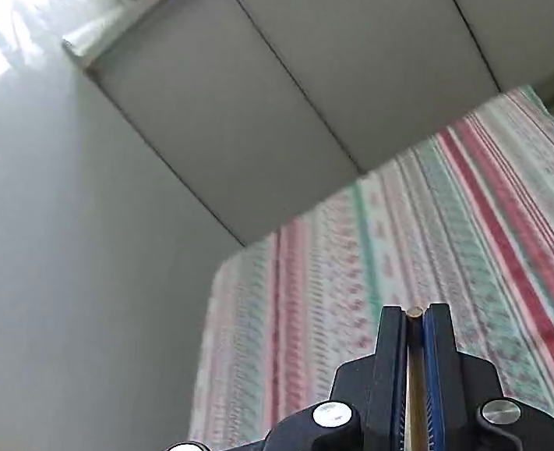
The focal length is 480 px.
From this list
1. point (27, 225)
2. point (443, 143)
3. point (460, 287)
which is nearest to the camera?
point (460, 287)

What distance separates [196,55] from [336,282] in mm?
691

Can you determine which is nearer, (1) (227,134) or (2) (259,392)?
(2) (259,392)

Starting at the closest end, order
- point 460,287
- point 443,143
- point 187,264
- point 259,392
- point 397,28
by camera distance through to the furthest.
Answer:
point 460,287, point 259,392, point 443,143, point 397,28, point 187,264

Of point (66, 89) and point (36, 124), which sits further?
point (66, 89)

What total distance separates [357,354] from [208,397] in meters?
0.241

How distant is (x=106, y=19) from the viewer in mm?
1249

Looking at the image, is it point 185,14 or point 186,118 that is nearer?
point 185,14

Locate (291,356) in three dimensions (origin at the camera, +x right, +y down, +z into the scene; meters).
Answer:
(0.012, 0.162, 0.586)

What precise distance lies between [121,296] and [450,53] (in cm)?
88.5

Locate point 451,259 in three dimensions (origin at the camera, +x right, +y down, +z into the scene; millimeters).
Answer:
(195, 40, 516)

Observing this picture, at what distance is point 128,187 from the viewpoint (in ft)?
3.500

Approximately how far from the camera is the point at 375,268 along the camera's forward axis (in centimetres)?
59.4

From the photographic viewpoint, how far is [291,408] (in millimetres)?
526

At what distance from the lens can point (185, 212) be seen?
121.1 cm

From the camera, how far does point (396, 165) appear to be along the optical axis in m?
0.720

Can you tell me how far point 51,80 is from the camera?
3.173 feet

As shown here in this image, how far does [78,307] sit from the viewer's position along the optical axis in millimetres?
789

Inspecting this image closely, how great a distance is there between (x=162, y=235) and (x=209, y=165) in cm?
24.3

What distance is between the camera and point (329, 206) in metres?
0.766

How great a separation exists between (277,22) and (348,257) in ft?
2.014

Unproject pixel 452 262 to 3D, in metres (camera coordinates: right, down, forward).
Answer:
(0.195, 0.043, 0.512)

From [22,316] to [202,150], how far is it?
66.2 centimetres
